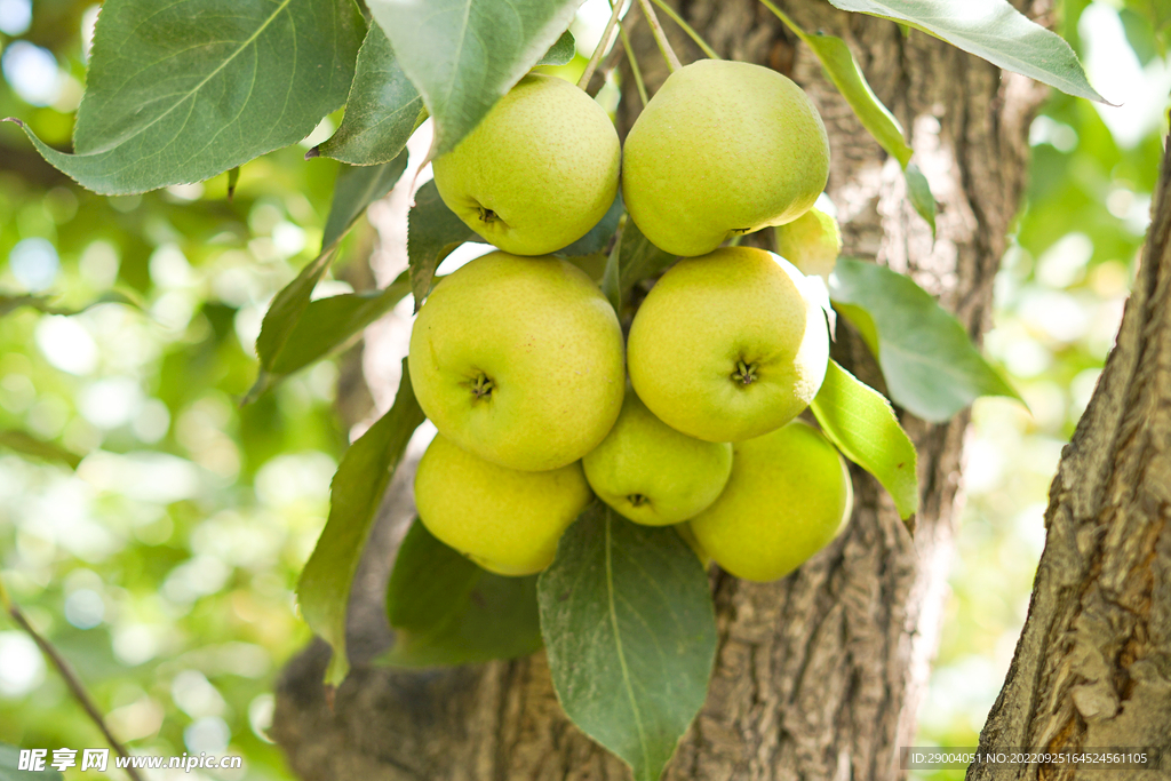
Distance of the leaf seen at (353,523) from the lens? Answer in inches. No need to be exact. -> 13 inches.
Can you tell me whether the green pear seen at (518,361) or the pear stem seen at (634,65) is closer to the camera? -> The green pear.
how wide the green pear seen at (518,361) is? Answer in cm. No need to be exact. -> 6 centimetres.
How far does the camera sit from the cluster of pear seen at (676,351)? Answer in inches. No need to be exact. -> 10 inches.
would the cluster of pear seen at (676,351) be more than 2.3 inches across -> Yes.
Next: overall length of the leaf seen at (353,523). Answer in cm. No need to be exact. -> 10 centimetres.
